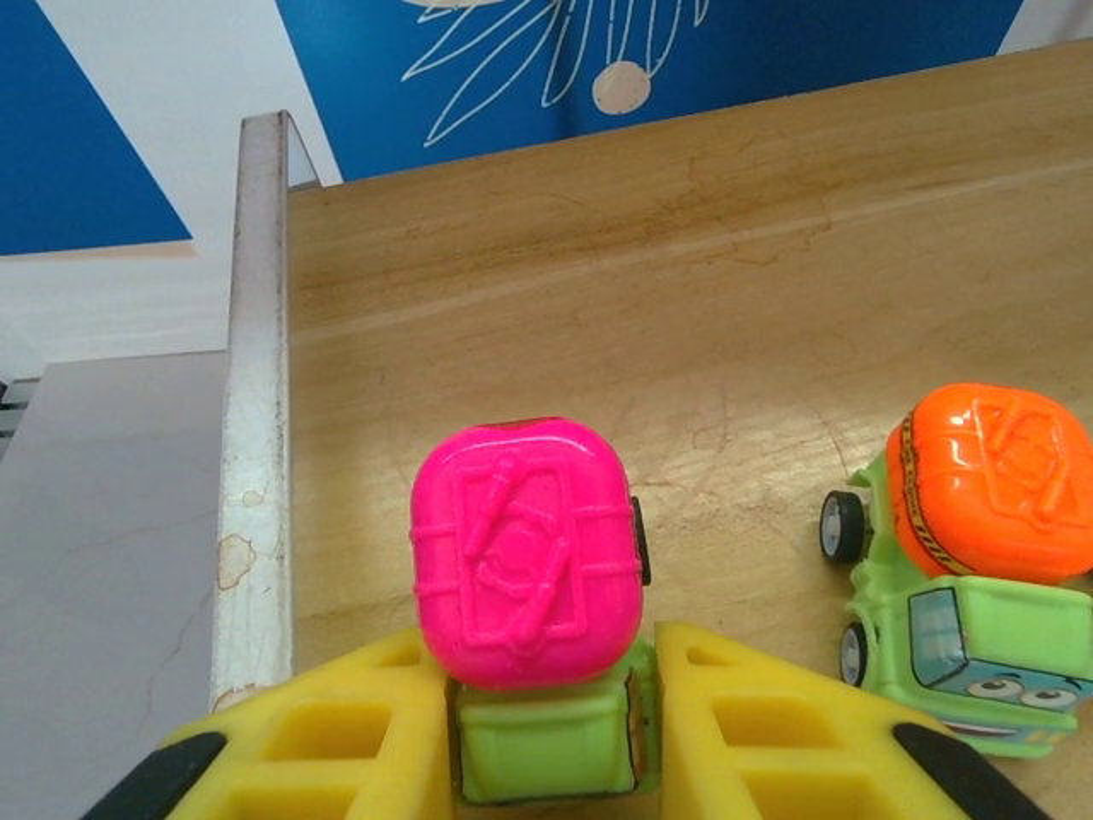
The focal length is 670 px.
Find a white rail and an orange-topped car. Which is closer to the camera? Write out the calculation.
White rail: at (257, 393), depth ~ 12.0 cm
Orange-topped car: at (974, 532), depth ~ 9.0 cm
Depths: 9.0 < 12.0
Closer: orange-topped car
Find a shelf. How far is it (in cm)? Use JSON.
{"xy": [683, 257], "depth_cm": 16.7}
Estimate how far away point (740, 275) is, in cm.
16.2
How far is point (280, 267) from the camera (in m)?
0.139
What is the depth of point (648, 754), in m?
0.081
